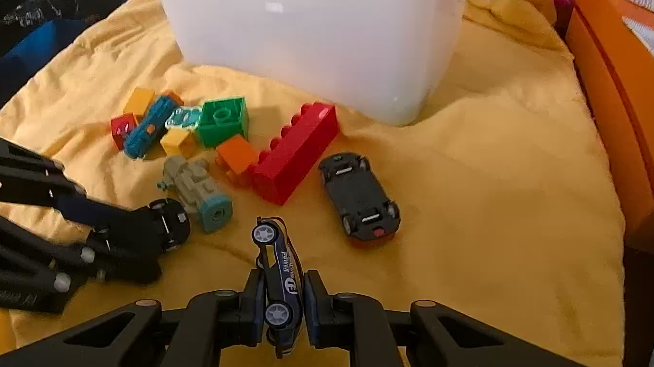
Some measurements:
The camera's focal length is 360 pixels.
Question: Suppose the image is cut down the middle and the two halves trade places. Would the yellow brick located at (142,97) then sit in the right-hand half?
Answer: Yes.

Question: Compared with the red block located at (283,166), does the yellow brick located at (142,97) have more room between it and the photo's top edge?
Answer: No.

Question: A tray lid slides in from the camera's right side. Which is hidden last: the yellow brick located at (142,97) or the red block located at (283,166)?
Answer: The yellow brick.

